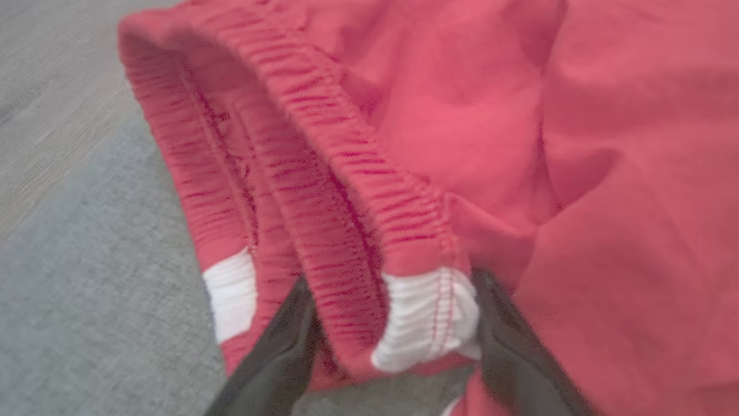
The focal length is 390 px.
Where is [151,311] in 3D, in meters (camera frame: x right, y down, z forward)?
(-0.055, 0.026, 0.098)

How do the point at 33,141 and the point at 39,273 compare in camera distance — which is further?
the point at 33,141

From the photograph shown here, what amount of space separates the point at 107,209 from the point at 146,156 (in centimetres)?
2.0

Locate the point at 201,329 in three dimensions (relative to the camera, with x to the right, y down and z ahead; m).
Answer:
(-0.041, 0.030, 0.095)

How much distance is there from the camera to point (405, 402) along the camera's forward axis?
8.5 cm

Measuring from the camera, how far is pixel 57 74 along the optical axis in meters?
0.609

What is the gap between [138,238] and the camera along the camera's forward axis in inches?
4.34

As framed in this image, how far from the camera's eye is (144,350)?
0.093m

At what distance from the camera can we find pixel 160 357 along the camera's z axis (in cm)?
9.2

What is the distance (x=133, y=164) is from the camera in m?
0.125

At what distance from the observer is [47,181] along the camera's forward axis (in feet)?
1.721

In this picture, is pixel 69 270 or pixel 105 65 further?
pixel 105 65

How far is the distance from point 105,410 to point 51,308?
0.033 meters

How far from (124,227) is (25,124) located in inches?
24.54

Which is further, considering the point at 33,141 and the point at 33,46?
the point at 33,46

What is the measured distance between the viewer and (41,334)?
0.098m

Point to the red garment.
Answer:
[600, 146]

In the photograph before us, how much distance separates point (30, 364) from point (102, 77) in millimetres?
648
